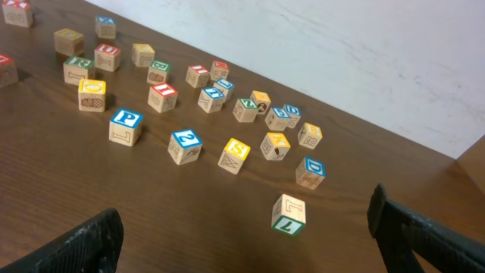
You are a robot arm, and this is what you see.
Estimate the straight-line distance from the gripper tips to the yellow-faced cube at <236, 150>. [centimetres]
22.5 centimeters
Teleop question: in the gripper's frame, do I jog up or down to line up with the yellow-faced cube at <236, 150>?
down
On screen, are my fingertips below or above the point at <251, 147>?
below
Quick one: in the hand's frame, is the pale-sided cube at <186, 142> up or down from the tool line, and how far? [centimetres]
6.0 centimeters down
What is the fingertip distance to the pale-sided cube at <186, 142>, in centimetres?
21.4 centimeters
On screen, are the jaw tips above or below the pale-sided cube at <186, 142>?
below
